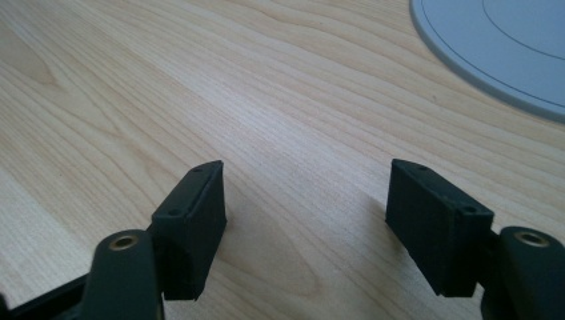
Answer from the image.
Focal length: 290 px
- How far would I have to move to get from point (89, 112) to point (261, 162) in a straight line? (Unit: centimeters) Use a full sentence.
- A straight line from point (89, 112) to point (261, 162) would be 8.5cm long.
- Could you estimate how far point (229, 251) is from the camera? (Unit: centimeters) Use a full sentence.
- Point (229, 251) sits 10.2cm from the camera.
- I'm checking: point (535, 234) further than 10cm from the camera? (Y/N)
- N
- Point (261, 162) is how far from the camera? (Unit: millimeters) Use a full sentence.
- Point (261, 162) is at a depth of 120mm.
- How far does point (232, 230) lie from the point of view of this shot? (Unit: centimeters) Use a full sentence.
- The distance from the camera to point (232, 230) is 10.5cm.
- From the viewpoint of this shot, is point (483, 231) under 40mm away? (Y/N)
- N
